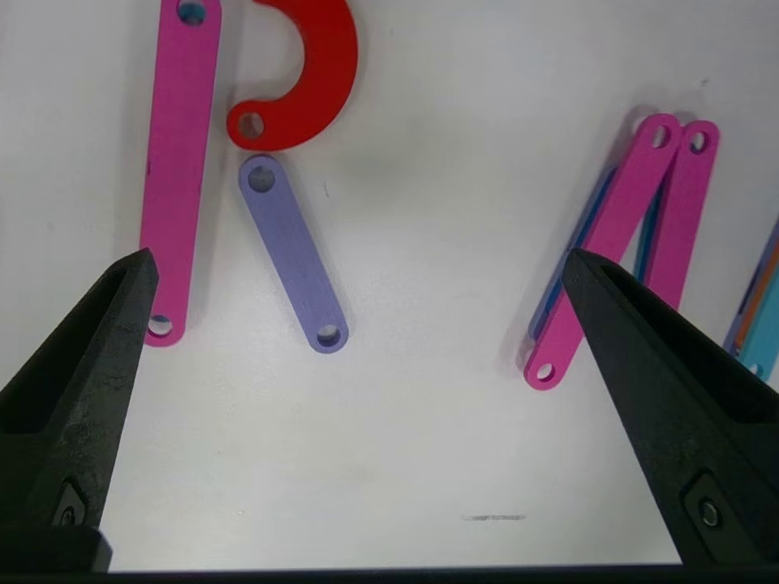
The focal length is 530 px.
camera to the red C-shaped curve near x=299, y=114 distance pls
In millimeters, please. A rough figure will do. 192 mm
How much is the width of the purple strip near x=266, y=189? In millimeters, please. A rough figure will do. 18 mm
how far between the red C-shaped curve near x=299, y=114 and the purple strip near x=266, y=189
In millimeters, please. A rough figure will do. 30 mm
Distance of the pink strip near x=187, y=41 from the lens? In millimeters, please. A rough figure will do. 175 mm
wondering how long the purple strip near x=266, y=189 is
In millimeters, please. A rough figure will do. 87 mm
